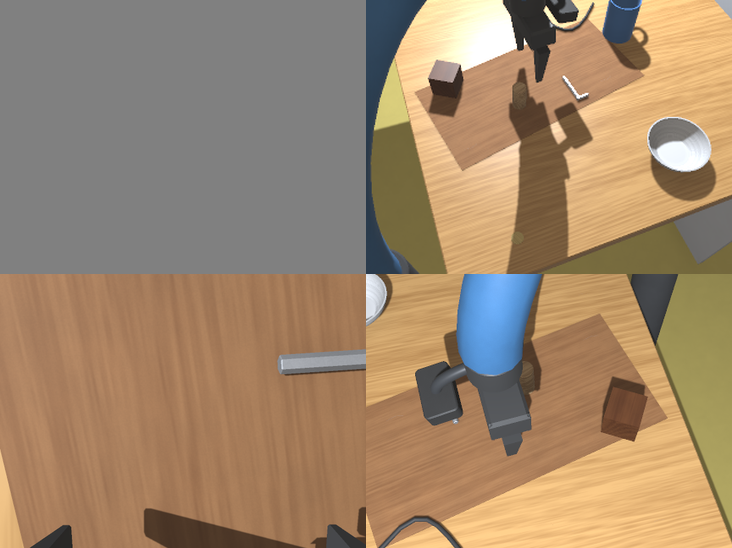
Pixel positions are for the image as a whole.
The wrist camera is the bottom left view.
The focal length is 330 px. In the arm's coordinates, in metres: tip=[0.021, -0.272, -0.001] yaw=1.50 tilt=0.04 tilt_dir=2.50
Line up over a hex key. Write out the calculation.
Hex key: pixel (341, 360)
Spot straight below the gripper: (198, 506)
Offset right in the picture ≈ 0.061 m
Offset up in the picture ≈ 0.068 m
Picture right, in the arm's axes = (cos(yaw), sin(yaw)) = (cos(1.50), sin(1.50)) = (0.071, 0.997)
Picture up, in the arm's axes = (-sin(yaw), cos(yaw)) = (-0.997, 0.071)
Move = offset right × picture right + offset up × picture up = 0.061 × (0.071, 0.997) + 0.068 × (-0.997, 0.071) = (-0.063, 0.066) m
Goal = tip + move = (0.021, -0.272) + (-0.063, 0.066) = (-0.042, -0.206) m
Distance to move = √((-0.063)² + 0.066²) = 0.091 m
Lined up before moving (within 0.02 m)? 0.091 ≥ 0.02, so no
